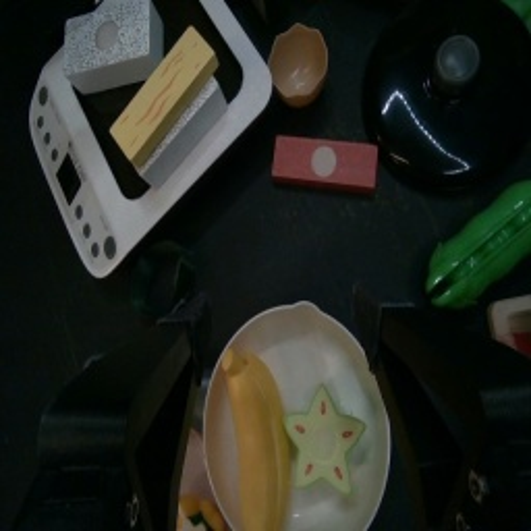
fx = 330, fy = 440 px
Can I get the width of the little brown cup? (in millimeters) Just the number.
42

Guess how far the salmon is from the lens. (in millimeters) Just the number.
238

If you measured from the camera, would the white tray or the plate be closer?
plate

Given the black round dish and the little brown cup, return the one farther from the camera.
little brown cup

